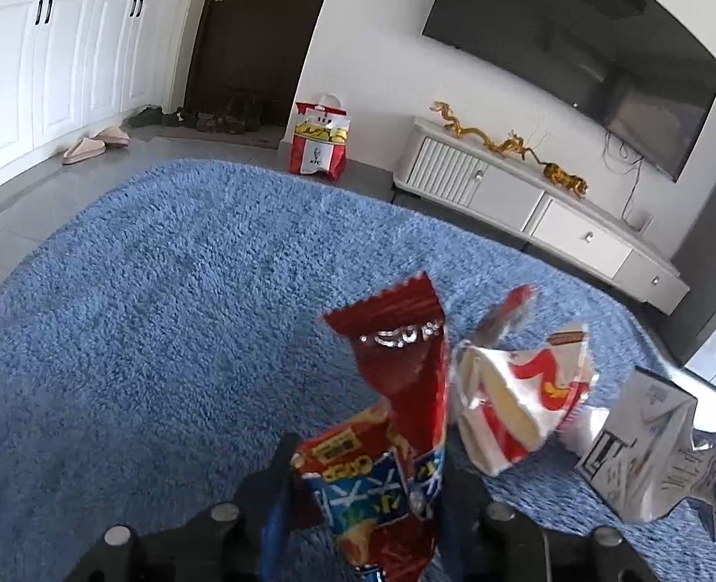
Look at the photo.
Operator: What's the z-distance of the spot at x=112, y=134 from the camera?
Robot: It's about 153 centimeters away.
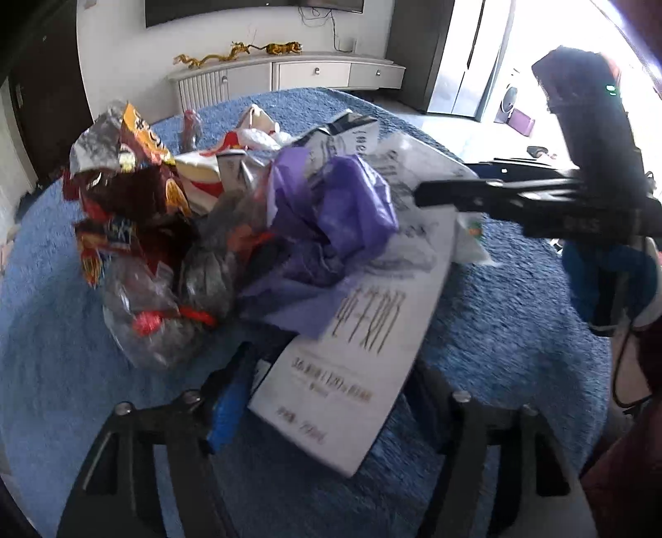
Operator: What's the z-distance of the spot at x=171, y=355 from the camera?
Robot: It's about 11 centimeters away.
